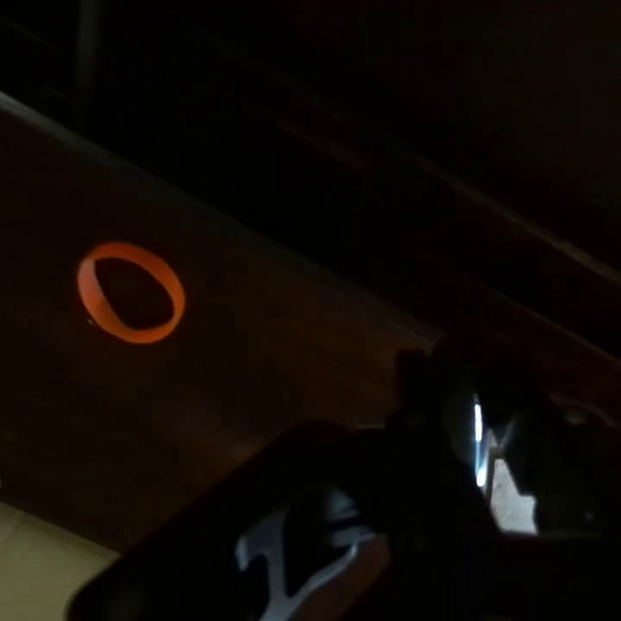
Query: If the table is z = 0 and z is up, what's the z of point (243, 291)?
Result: It's 0 mm up.
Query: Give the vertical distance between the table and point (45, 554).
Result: It's 22 mm up.
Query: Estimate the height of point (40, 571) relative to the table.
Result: It's 33 mm up.
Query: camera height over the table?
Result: It's 273 mm up.
